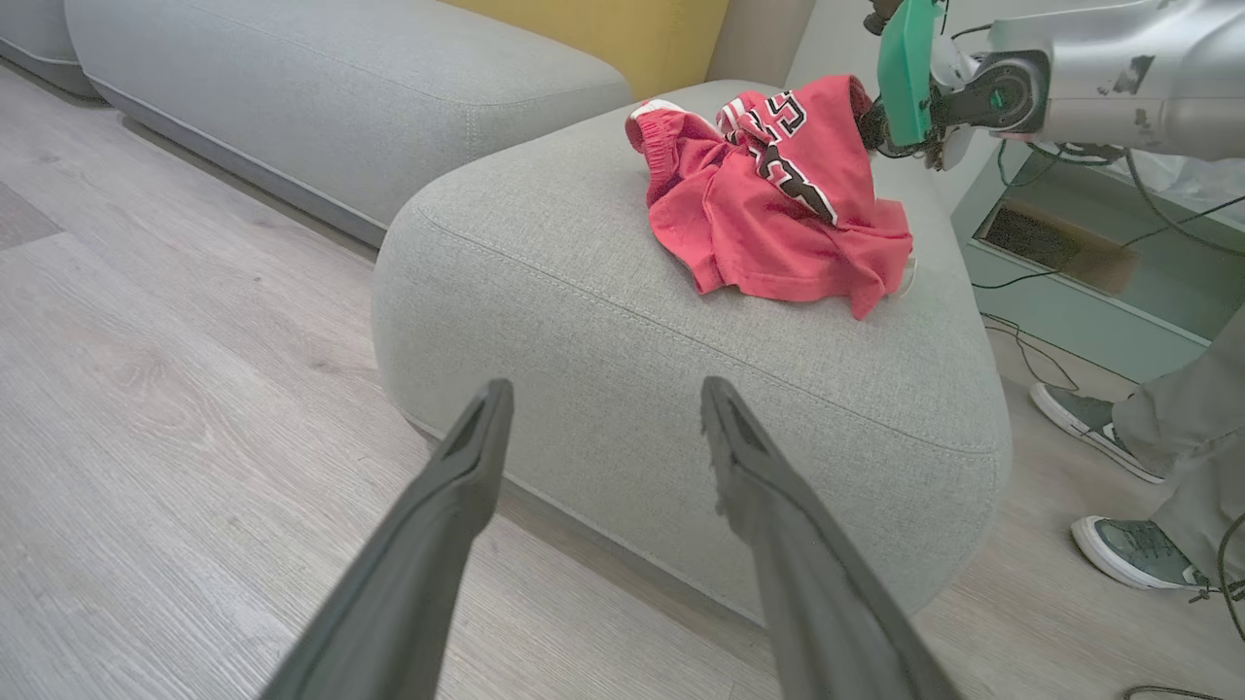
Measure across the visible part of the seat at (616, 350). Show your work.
Actual size ≈ 54.0 cm
Endpoints: (371, 305), (1010, 424)
Size in the image = √((1010 − 371)² + (424 − 305)²) = 650 px
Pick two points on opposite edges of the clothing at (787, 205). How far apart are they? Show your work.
Actual size ≈ 16.5 cm
Endpoints: (649, 224), (875, 193)
Size in the image = √((875 − 649)² + (224 − 193)²) = 228 px
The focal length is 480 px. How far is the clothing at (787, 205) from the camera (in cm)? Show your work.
Depth = focal length × actual size / size in the image = 480 × 16.5 / 228 = 34.7 cm
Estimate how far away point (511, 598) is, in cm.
48.9
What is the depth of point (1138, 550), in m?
0.67
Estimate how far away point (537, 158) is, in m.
0.48
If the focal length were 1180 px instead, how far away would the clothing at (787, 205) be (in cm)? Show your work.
Depth = focal length × actual size / size in the image = 1180 × 16.5 / 228 = 85.4 cm
